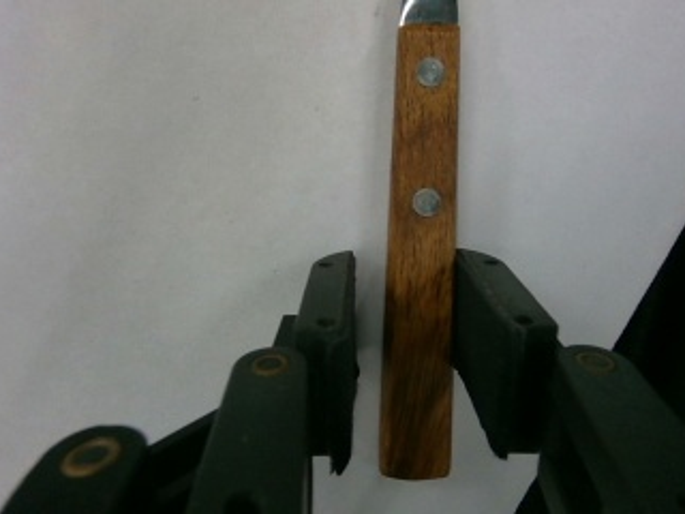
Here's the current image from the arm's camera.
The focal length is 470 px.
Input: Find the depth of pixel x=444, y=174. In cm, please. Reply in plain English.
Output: The z-distance from the camera to pixel x=444, y=174 is 8.8cm.
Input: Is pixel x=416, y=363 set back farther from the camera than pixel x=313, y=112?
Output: nope
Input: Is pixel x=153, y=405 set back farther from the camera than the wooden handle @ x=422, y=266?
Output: yep
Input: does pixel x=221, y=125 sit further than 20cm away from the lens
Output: nope
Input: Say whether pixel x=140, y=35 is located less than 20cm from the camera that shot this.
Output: yep
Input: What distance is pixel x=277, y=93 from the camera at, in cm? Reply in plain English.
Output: Relative to the camera, pixel x=277, y=93 sits at a depth of 11.0cm.
